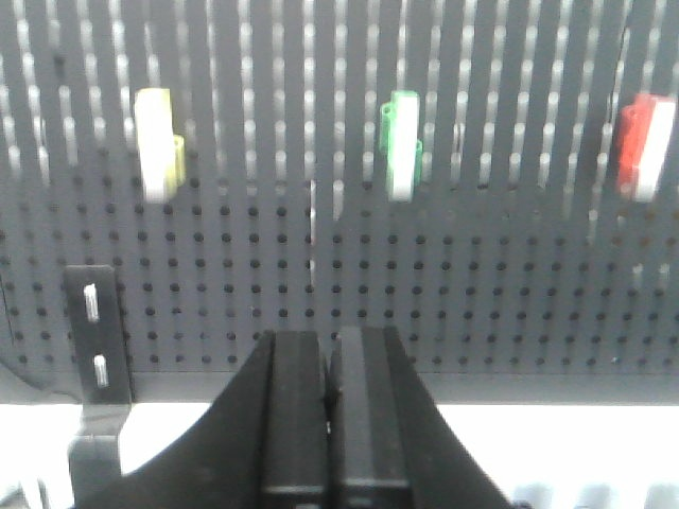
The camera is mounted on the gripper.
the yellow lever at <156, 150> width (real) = 2.5 centimeters
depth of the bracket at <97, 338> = 31.8 centimeters
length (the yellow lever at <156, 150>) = 6.3 centimeters
